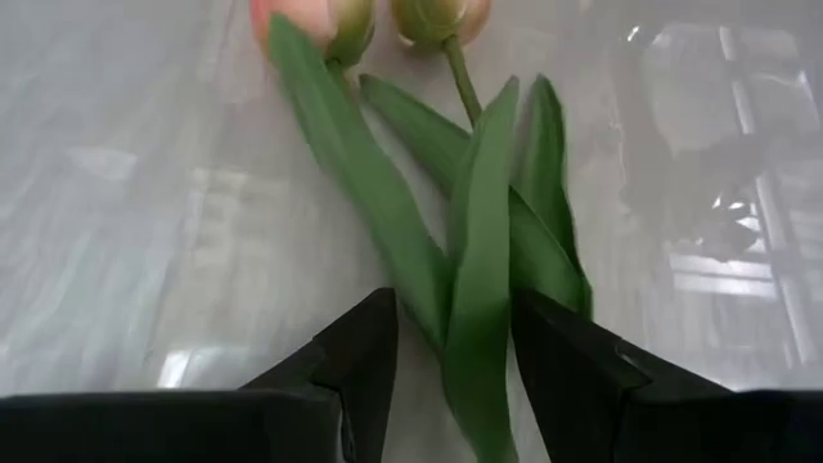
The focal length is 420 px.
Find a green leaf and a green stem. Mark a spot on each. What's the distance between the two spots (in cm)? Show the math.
Green leaf: pixel (350, 156), depth ≈ 10.9 cm
Green stem: pixel (453, 50), depth ≈ 12.8 cm
Gap in the image plane ≈ 4.6 cm
Depth gap = 12.8 - 10.9 = 1.9 cm
Distance = √(gap in the image plane² + depth gap²) = √(4.6² + 1.9²) = 5.0 cm
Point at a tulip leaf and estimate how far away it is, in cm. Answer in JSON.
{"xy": [547, 270], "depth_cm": 11.1}
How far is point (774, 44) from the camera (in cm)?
18.4
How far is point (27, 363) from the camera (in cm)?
9.5
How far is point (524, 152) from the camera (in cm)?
13.3
